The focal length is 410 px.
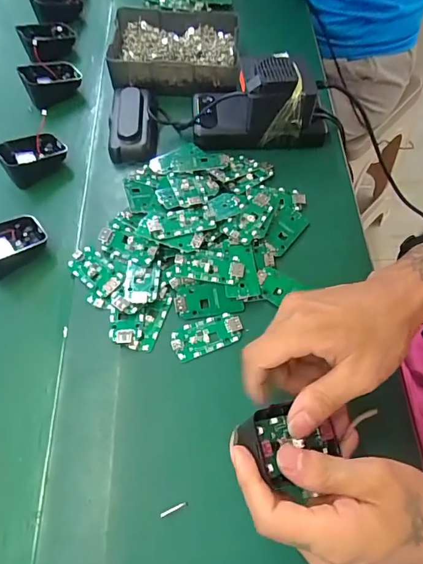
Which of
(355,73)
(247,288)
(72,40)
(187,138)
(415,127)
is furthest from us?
(415,127)

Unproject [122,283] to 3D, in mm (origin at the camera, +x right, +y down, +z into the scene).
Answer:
(-83, 2, 391)

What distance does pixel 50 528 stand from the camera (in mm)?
304

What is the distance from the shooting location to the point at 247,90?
1.433 ft

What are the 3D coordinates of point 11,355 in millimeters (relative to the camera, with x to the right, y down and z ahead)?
(-191, 71, 405)

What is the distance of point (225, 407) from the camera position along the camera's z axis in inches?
14.32

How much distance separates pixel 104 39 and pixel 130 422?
0.610m

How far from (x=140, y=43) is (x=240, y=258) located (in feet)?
1.156

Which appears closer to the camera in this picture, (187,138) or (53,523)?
(53,523)

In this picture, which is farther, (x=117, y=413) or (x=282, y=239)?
(x=282, y=239)

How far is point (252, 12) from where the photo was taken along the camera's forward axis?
26.04 inches

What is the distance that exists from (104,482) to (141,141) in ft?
1.125

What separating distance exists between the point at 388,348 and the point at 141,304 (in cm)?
21.2

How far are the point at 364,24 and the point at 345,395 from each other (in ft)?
2.133

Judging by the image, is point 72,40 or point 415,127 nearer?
point 72,40

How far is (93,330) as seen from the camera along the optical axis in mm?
374

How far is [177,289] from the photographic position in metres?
0.390

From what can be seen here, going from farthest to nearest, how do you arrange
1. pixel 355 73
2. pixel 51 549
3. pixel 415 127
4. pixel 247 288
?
pixel 415 127, pixel 355 73, pixel 247 288, pixel 51 549

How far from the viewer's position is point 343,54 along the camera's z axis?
694mm

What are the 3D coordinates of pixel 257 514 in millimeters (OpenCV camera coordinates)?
(25, 125, 220)

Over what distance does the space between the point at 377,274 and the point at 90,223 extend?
0.286 metres

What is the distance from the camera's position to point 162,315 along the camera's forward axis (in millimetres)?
385

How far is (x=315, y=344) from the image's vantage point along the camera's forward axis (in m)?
0.259
